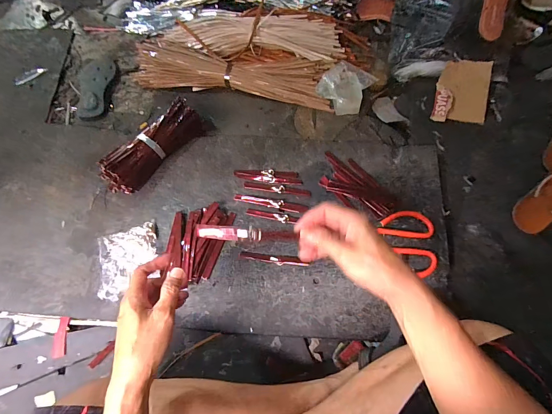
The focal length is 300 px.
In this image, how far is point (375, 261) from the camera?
0.324 m

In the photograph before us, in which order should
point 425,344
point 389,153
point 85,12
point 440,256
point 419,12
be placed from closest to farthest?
point 425,344 < point 440,256 < point 389,153 < point 419,12 < point 85,12

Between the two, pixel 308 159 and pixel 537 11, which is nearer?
pixel 308 159

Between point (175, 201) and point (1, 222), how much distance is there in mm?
370

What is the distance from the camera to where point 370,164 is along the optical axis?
26.14 inches

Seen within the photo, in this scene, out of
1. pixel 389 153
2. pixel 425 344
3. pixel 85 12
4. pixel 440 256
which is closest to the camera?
pixel 425 344

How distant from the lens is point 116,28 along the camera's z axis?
95.8 cm

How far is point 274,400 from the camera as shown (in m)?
0.454

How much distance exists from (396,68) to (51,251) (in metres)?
0.905

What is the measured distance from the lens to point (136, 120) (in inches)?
30.86

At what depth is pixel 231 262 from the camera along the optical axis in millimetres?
597

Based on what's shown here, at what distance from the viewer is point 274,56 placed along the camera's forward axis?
2.744 ft

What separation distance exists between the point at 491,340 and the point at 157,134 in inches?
27.04

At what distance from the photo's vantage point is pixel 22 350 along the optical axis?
1.811 feet

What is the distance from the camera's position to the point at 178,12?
3.075ft

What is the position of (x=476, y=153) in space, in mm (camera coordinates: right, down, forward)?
(465, -124, 698)

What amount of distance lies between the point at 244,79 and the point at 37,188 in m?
0.551

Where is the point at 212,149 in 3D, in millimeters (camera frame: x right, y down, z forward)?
(-148, -134, 703)

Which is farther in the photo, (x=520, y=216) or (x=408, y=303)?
(x=520, y=216)

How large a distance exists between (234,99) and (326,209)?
0.565m

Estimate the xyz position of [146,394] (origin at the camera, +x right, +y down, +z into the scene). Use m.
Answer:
(-0.136, 0.197, 0.317)

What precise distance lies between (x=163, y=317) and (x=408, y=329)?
0.271 m

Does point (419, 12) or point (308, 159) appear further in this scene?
point (419, 12)
